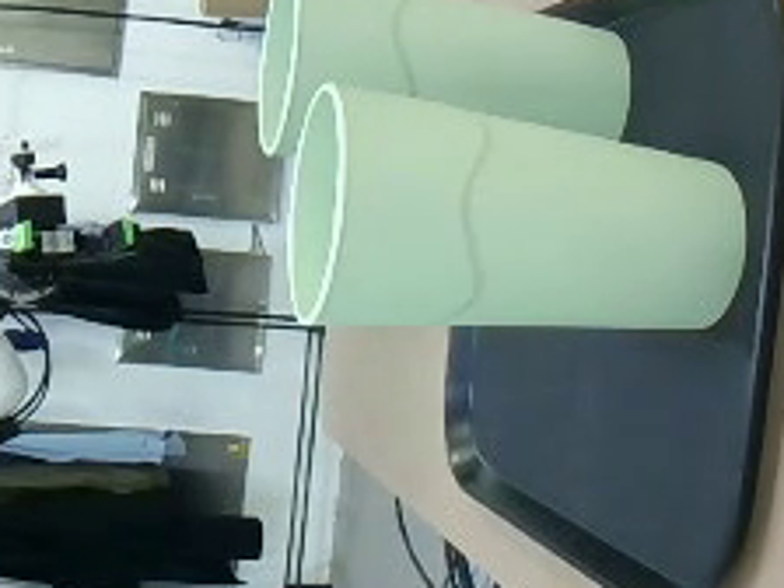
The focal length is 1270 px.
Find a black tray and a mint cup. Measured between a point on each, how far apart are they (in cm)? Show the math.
Black tray: pixel (600, 439), depth ≈ 56.6 cm
Mint cup: pixel (435, 215), depth ≈ 41.6 cm
Offset across the image ≈ 12.3 cm
Depth offset = 56.6 - 41.6 = 15.0 cm
Straight-line distance = sqrt(offset across the image^2 + depth offset^2) = sqrt(12.3^2 + 15.0^2) = 19.4 cm
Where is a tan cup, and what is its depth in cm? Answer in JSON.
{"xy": [232, 1], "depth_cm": 92.5}
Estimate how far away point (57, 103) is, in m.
4.243
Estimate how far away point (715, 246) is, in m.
0.449
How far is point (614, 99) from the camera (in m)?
0.550
